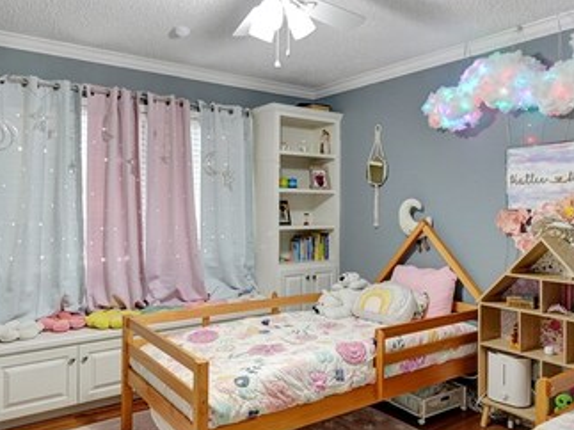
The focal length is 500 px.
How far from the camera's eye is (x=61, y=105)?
12.7 ft

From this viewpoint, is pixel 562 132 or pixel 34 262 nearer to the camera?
pixel 562 132

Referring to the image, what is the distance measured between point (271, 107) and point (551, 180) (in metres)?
2.43

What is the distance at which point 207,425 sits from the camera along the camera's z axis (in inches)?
87.1

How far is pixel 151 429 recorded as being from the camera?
3.23 metres

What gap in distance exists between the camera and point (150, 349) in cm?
300

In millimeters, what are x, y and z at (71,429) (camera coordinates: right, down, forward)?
(-1376, 1399, 3277)

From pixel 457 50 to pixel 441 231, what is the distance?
133 centimetres

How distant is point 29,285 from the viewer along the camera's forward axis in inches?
145

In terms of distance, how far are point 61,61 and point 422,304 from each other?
3.15 meters

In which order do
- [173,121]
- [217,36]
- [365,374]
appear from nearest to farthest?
[365,374]
[217,36]
[173,121]

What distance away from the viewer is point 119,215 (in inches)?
158

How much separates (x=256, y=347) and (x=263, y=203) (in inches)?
75.9

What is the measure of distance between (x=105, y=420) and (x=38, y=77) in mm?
2437

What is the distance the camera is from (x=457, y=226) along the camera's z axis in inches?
147

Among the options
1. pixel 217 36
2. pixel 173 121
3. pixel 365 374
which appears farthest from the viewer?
pixel 173 121

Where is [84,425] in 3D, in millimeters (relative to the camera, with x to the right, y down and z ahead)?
(-1318, 1399, 3327)

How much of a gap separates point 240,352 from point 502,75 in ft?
7.90

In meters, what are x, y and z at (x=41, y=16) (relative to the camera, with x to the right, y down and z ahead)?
(-1.48, -1.19, 3.38)

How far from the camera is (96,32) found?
3.63m

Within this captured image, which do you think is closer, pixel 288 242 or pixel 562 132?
pixel 562 132

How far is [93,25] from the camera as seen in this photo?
3505 millimetres

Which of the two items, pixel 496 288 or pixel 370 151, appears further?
pixel 370 151
